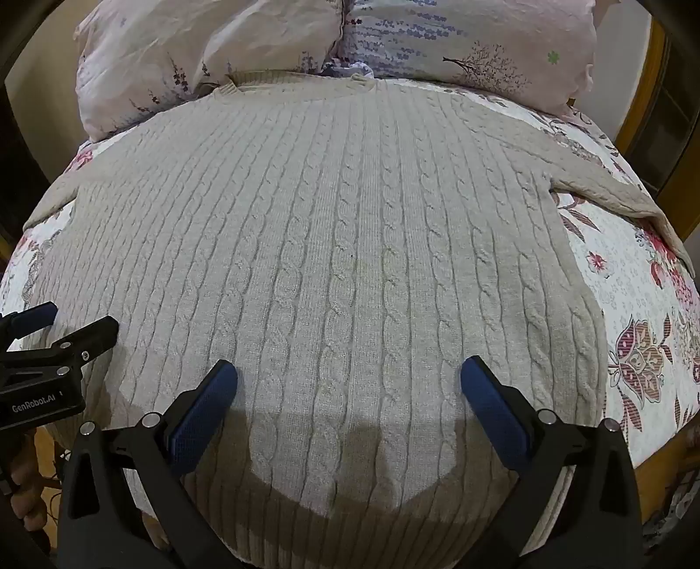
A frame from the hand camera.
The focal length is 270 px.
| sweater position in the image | x=567, y=321 |
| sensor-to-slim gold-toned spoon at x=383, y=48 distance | Slim gold-toned spoon not found |
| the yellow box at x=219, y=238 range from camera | Not in frame |
